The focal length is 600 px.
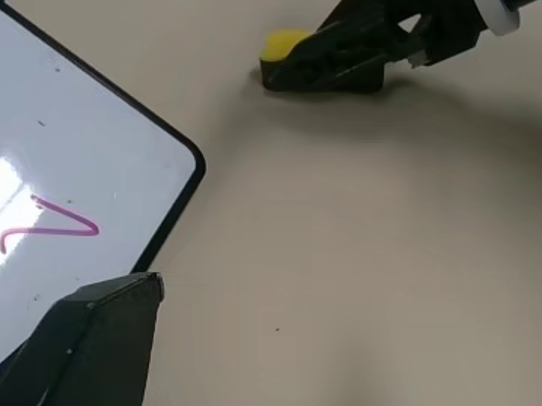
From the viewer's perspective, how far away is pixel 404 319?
0.213 meters

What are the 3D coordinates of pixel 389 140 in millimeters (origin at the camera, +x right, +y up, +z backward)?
(59, 31, -298)

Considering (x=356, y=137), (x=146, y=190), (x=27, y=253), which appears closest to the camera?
(x=27, y=253)

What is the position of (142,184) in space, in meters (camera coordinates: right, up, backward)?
(-0.050, 0.007, -0.238)

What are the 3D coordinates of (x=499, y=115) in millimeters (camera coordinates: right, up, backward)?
(122, 47, -312)

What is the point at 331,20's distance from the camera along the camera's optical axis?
1.032ft

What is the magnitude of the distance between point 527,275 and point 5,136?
0.665ft

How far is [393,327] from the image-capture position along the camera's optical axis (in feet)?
0.691

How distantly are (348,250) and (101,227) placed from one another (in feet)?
0.314

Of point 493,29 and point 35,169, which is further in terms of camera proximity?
point 493,29

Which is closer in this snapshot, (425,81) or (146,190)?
(146,190)

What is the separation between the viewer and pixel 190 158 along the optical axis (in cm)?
26.0

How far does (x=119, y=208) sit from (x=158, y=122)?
0.051m

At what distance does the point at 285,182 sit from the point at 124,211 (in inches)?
3.04

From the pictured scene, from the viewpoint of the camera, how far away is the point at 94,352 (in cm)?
7.2

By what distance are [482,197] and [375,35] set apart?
0.308 feet

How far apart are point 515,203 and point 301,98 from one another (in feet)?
0.414

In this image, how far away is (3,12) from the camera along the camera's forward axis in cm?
24.9

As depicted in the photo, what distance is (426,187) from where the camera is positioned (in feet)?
0.886

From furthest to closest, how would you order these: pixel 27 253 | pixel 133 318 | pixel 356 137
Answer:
1. pixel 356 137
2. pixel 27 253
3. pixel 133 318

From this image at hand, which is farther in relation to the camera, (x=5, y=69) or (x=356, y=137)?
(x=356, y=137)

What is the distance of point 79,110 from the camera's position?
0.794ft

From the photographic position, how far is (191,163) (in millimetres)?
259
